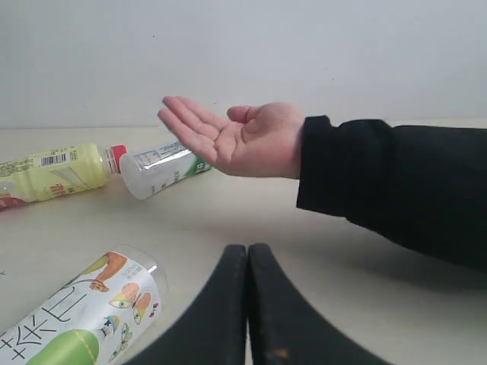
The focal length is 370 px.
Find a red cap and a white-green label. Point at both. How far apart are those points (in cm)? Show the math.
Red cap: pixel (118, 157), depth ≈ 53.5 cm
White-green label: pixel (160, 169), depth ≈ 48.7 cm
Gap across the image ≈ 7.3 cm
Depth gap = 53.5 − 48.7 = 4.8 cm
Distance = √(gap across the image² + depth gap²) = √(7.3² + 4.8²) = 8.7 cm
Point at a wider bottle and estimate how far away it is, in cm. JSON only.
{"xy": [84, 315], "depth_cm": 27.4}
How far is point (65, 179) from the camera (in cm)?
50.5
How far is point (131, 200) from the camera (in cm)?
51.2
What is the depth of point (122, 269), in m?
0.31
